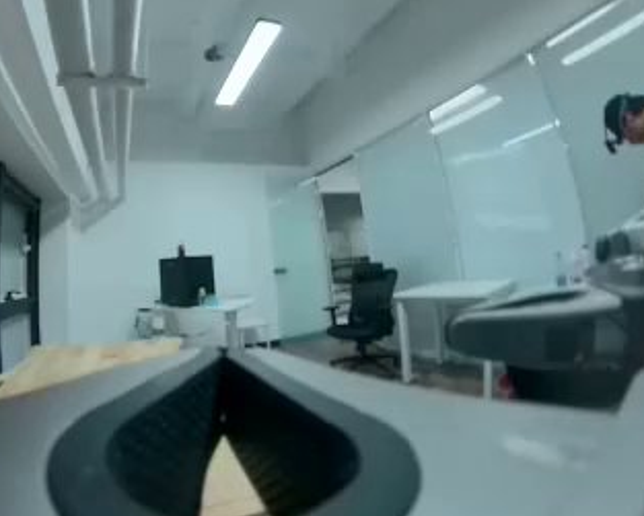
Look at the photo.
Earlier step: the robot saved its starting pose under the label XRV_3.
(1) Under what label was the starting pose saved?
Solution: XRV_3
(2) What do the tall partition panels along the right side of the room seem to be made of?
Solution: Frosted glass
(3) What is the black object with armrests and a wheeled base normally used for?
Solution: Sitting on
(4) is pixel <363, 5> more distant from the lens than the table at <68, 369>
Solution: yes
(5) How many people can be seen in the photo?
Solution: There is one person, partly in view.
